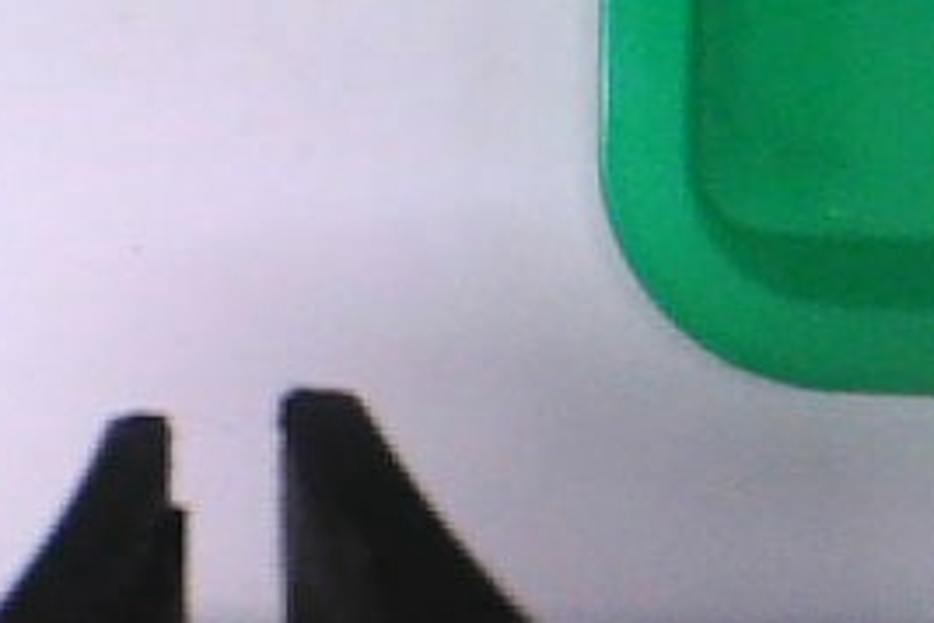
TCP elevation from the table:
7 inches.
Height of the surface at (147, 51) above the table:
0 inches.
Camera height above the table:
11 inches.
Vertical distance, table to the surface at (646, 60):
1 inch.
